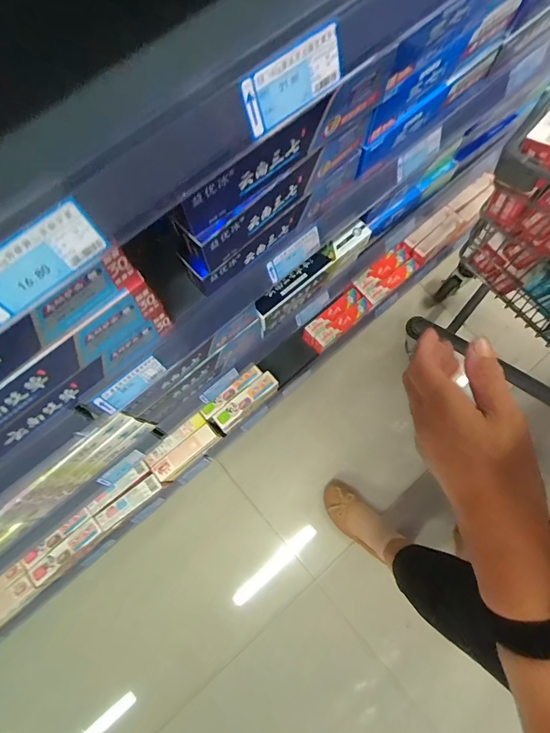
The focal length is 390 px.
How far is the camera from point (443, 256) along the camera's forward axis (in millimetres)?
1032

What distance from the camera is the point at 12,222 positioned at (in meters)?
0.223

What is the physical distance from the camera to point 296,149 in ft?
1.118

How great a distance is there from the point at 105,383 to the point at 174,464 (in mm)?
437

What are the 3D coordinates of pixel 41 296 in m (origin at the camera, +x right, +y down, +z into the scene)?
(-0.151, -0.045, 0.250)

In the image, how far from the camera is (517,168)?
0.474m

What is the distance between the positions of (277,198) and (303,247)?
0.108 m

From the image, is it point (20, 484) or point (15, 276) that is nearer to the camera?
point (15, 276)

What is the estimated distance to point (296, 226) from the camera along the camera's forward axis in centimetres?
45.3

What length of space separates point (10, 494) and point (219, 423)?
0.424 metres

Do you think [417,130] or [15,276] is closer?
[15,276]

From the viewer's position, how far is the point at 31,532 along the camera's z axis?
25.36 inches

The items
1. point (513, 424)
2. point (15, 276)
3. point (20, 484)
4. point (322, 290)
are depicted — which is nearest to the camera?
point (15, 276)

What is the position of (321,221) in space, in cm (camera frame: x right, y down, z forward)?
(5.7, -17.8, 47.7)

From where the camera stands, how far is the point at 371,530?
963 millimetres

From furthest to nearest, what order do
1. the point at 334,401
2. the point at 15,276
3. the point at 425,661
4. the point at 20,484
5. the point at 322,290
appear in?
the point at 334,401 → the point at 425,661 → the point at 322,290 → the point at 20,484 → the point at 15,276

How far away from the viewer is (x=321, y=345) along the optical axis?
2.890 feet

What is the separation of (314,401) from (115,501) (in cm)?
78.2

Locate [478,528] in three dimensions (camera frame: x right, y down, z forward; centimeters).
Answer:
(13.9, 11.1, 26.5)

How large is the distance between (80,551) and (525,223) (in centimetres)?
99.2

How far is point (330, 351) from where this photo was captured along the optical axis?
98.8cm

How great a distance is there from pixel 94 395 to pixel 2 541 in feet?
1.187

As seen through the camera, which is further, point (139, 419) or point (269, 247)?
point (139, 419)
